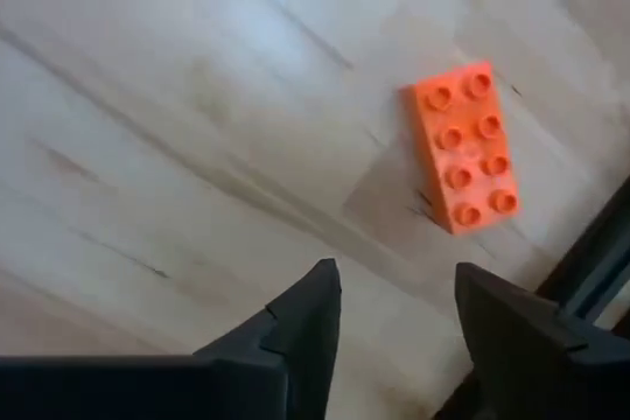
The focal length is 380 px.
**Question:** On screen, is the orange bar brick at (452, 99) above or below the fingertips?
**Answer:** The orange bar brick at (452, 99) appears above the fingertips in the picture.

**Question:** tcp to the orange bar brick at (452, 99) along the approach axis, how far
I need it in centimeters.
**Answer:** Estimated 6.0 cm.

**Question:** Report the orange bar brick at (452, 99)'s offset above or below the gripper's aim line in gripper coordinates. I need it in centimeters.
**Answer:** Move the gripper 4.4 cm up.

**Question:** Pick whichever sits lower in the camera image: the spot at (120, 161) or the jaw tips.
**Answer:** The jaw tips are lower in the camera image.

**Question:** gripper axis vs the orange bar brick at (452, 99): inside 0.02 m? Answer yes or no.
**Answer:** No.

